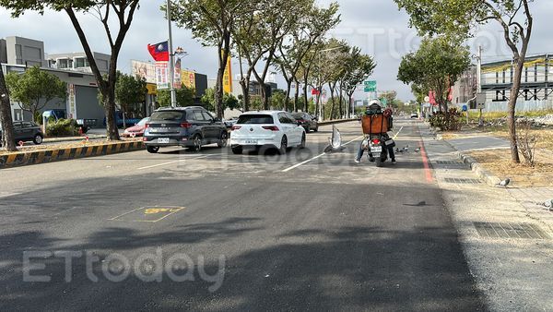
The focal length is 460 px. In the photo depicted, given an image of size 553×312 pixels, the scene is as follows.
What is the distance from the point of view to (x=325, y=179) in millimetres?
10391

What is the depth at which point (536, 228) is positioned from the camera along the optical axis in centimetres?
610

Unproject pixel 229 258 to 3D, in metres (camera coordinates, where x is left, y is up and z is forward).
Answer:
(0.48, -1.07, 4.79)

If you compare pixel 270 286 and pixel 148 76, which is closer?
pixel 270 286

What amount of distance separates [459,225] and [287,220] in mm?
2366

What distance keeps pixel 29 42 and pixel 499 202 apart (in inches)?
3356

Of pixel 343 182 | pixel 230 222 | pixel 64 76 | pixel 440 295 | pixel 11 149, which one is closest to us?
pixel 440 295

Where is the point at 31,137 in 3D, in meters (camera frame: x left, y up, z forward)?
(13.79, 1.06, 25.94)

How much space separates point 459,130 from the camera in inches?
1229

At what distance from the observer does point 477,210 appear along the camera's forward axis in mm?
7242

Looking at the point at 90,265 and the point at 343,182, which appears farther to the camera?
the point at 343,182

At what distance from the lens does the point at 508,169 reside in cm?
1119

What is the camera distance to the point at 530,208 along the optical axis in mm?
7281

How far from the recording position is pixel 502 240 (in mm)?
5582

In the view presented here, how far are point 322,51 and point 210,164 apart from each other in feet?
136

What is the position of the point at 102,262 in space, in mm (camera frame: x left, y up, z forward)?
(1762, -1079, 4668)

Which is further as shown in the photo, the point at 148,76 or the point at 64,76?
the point at 148,76

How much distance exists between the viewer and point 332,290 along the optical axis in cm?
400

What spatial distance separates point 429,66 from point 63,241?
33006 millimetres

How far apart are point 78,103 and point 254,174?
5173cm

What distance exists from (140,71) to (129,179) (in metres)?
61.8

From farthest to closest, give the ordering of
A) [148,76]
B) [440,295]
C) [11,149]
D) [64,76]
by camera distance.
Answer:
1. [148,76]
2. [64,76]
3. [11,149]
4. [440,295]

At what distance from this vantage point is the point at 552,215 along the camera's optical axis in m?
6.73
